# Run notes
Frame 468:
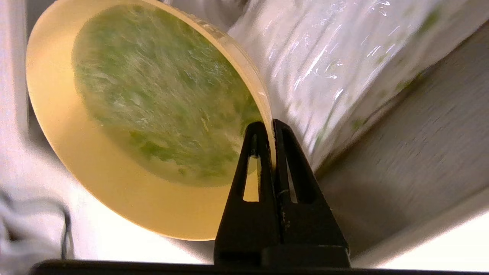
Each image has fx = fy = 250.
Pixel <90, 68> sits 15.9 cm from the camera.
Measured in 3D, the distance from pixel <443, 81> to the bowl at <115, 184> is 36.3 cm.
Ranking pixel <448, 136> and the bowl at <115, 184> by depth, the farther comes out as pixel <448, 136>.
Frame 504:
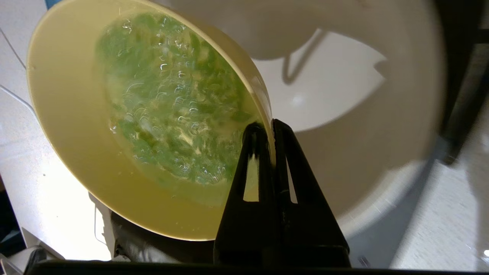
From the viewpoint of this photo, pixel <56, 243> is 74.8 cm away.
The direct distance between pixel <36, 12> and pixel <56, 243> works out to 65.1 cm.
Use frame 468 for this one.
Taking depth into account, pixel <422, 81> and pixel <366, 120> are 8.2 cm apart.
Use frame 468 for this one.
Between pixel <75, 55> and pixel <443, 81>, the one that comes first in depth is pixel <75, 55>.
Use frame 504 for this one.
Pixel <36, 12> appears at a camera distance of 49.7 cm.
